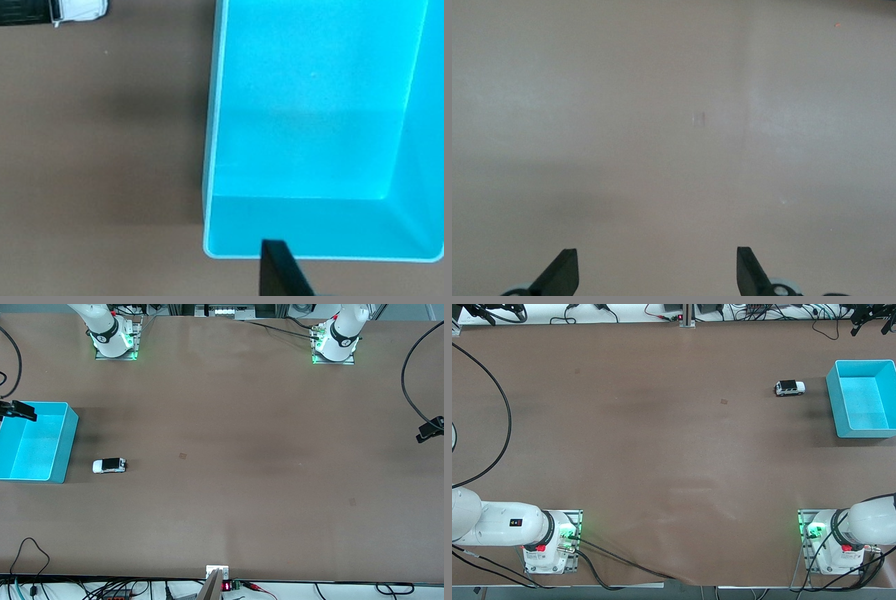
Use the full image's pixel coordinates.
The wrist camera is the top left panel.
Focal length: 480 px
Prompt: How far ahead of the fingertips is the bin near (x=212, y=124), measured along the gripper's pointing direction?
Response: 28 cm more.

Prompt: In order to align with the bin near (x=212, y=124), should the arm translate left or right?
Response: I'm going with right.

